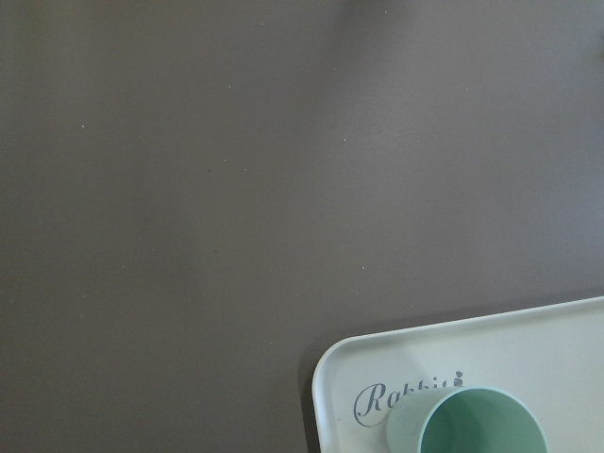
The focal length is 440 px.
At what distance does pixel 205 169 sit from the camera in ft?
1.120

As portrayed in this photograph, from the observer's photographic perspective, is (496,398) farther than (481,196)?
No

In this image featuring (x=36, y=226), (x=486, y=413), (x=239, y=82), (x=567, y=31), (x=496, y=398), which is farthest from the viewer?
(x=567, y=31)

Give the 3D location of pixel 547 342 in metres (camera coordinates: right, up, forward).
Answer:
(0.195, -0.090, 0.348)

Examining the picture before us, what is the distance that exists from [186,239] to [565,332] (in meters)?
0.308

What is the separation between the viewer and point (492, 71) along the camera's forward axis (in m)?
0.409

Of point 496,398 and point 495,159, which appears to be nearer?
point 496,398

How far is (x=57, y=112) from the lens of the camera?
33.4 cm

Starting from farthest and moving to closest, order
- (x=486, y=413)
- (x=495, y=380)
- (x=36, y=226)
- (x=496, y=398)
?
(x=495, y=380)
(x=36, y=226)
(x=486, y=413)
(x=496, y=398)

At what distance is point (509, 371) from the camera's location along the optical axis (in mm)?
337

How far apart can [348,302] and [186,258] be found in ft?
0.411

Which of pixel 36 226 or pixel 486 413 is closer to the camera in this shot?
pixel 486 413

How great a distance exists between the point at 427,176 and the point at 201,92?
199mm

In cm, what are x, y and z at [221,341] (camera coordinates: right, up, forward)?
(-5.7, -7.9, 31.1)

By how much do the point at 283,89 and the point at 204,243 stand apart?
0.147m

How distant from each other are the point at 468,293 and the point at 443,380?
7.2cm

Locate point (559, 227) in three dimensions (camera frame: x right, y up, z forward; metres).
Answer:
(0.221, 0.001, 0.378)

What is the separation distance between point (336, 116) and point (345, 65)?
0.051 m

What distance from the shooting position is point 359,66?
15.24 inches

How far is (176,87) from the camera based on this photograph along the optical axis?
355 millimetres

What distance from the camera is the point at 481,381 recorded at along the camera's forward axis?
331 mm

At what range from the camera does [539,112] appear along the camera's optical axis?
405 millimetres

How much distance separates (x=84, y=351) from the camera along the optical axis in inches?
11.65
